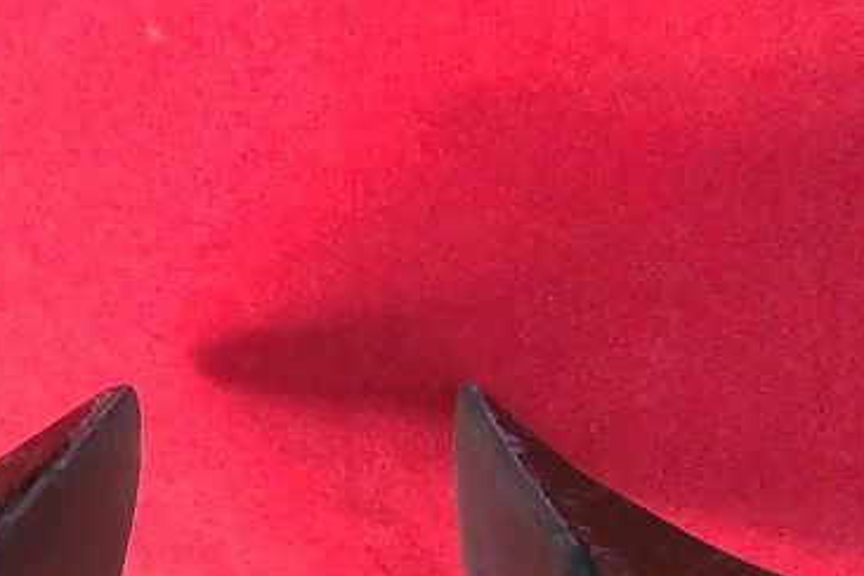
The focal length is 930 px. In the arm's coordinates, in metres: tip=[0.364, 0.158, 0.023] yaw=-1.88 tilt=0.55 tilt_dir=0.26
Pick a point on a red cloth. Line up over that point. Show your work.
Red cloth: pixel (289, 86)
Going straight down, the gripper lands at: (313, 382)
Offset right in the image ≈ -0.003 m
Offset up in the image ≈ 0.049 m
Image right, in the arm's axes = (cos(yaw), sin(yaw)) = (cos(-1.88), sin(-1.88)) = (-0.304, -0.953)
Image up, in the arm's axes = (-sin(yaw), cos(yaw)) = (0.953, -0.304)
Move = offset right × image right + offset up × image up = -0.003 × (-0.304, -0.953) + 0.049 × (0.953, -0.304) = (0.048, -0.012) m
Target = tip + move = (0.364, 0.158) + (0.048, -0.012) = (0.412, 0.146) m
Distance to move = √(0.048² + (-0.012)²) = 0.049 m
Lined up before moving (within 0.02 m)? 0.049 ≥ 0.02, so no
